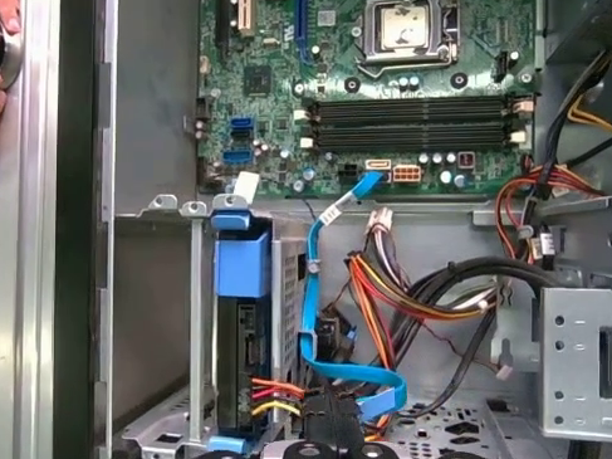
**What is the distance between the camera and the disk seen at (241, 346)?
(1) 0.238 meters
(2) 0.487 meters
(3) 0.999 meters**
1

**Compute the depth of point (430, 151) in camera coordinates.
(1) 0.353 meters
(2) 0.665 meters**
1

**Check if point (559, 201) is closer to camera than point (30, 206).
(1) Yes
(2) No**
1

**Give the depth of point (229, 176) relative to the camera.
(1) 1.432 meters
(2) 0.740 meters
(3) 0.382 meters
(4) 0.197 meters**
3

**Which lies at a shorter distance from the camera: point (214, 265) or point (557, 229)?
(1) point (214, 265)
(2) point (557, 229)**
1

**Say the depth of point (312, 252).
(1) 0.315 meters
(2) 0.168 meters**
1

